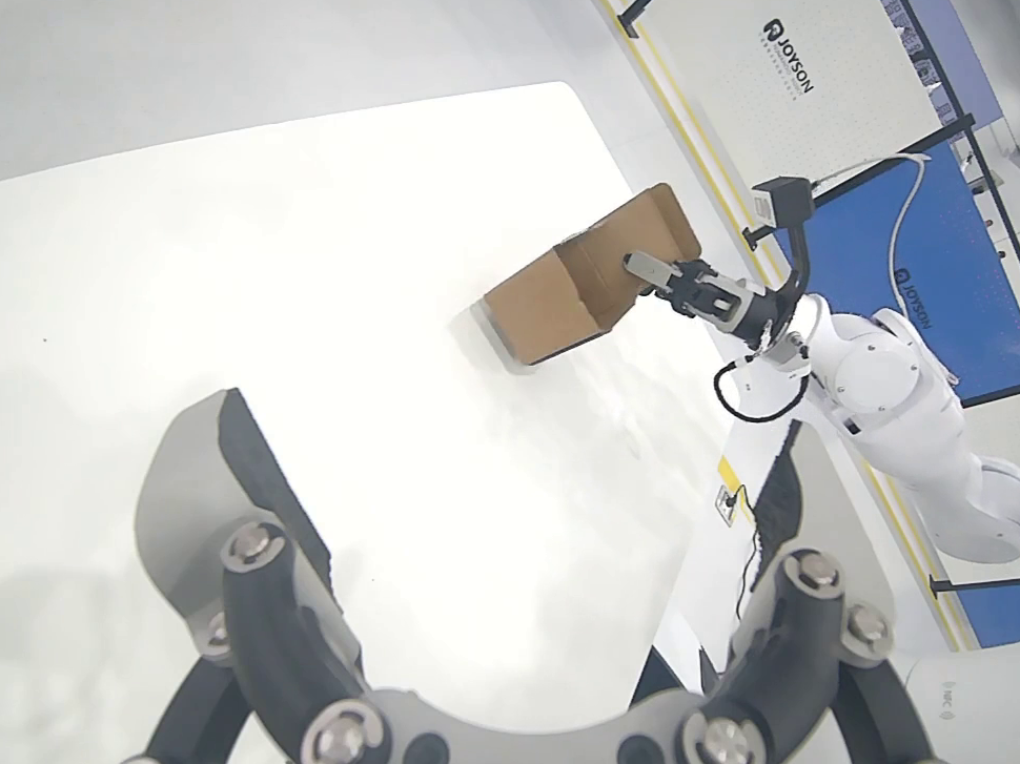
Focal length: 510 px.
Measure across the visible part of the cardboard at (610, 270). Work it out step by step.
Actual size ≈ 20.7 cm
Edges: (501, 338), (688, 222)
Apparent size = sqrt((688 - 501)^2 + (338 - 222)^2) = 220 px
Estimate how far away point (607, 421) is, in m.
0.584
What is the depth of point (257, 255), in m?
0.344
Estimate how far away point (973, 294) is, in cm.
258.5
